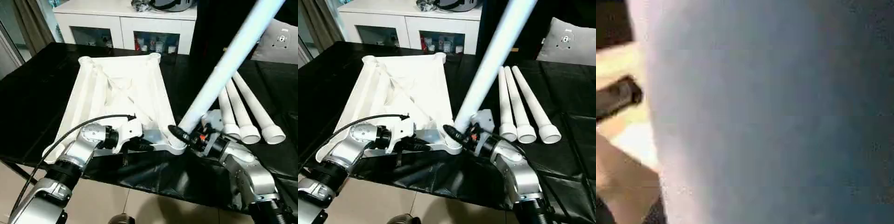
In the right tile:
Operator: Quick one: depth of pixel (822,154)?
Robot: ~0.045m
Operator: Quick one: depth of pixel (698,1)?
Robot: ~0.044m
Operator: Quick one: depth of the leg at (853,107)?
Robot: ~0.042m
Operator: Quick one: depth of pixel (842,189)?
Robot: ~0.046m
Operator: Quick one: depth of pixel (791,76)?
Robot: ~0.043m
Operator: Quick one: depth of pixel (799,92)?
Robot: ~0.043m
